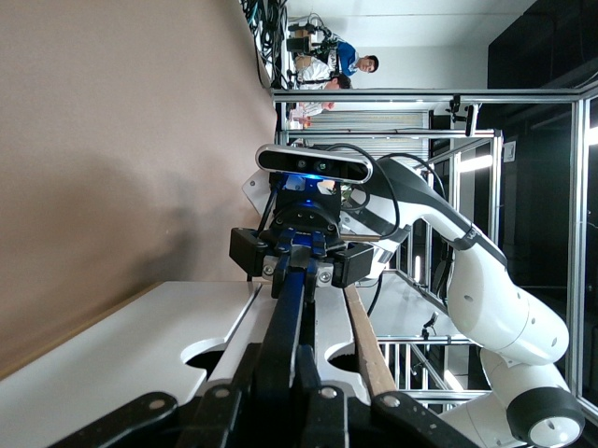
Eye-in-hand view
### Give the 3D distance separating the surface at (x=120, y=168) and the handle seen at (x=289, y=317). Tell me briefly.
~22 cm

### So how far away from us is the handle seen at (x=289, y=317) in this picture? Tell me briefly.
Somewhere near 17 cm.

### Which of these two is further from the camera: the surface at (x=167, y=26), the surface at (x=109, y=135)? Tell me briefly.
Looks like the surface at (x=167, y=26).

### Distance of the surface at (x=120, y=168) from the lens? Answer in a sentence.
I'd say 31 cm.

